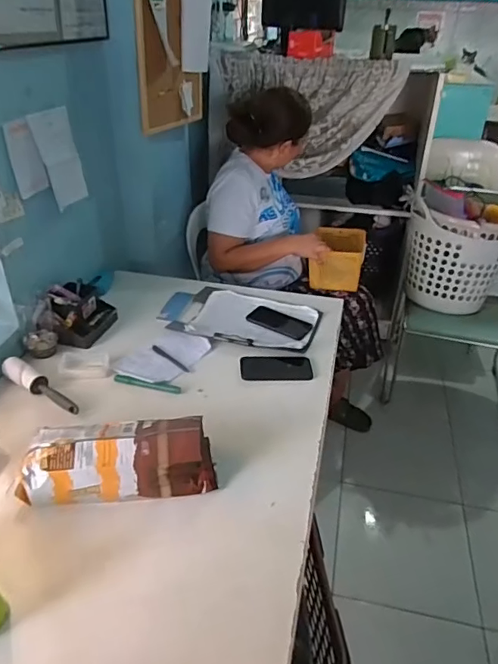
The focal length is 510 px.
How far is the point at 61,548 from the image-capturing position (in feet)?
2.506

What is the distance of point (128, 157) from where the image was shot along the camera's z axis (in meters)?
1.487

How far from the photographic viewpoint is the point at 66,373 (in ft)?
3.562

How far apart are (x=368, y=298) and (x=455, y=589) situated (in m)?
0.919

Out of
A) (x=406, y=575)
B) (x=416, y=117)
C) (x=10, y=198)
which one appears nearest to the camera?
(x=10, y=198)

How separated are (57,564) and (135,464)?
17.2 cm

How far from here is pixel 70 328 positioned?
119.3 centimetres

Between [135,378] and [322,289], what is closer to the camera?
[135,378]

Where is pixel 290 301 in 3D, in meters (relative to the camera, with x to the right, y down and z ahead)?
(0.113, -0.083, 1.383)

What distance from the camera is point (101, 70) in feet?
4.404

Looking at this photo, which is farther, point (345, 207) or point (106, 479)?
point (345, 207)

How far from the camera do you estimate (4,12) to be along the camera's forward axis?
93.6 centimetres

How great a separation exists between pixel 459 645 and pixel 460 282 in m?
1.191

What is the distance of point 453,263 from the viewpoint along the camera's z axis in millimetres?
1864

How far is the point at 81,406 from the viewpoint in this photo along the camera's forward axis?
1003 mm

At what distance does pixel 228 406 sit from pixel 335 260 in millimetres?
812

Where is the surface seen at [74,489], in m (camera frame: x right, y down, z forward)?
(-0.271, 0.244, 0.796)

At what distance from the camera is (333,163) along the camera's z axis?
2.031 m

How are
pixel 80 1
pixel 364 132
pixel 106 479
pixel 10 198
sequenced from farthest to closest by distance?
1. pixel 364 132
2. pixel 80 1
3. pixel 10 198
4. pixel 106 479

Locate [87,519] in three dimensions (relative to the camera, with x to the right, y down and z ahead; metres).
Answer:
(-0.251, 0.291, 0.797)

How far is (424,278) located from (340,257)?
1.521 feet

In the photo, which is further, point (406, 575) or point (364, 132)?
point (364, 132)

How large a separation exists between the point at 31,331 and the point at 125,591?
65.4 centimetres
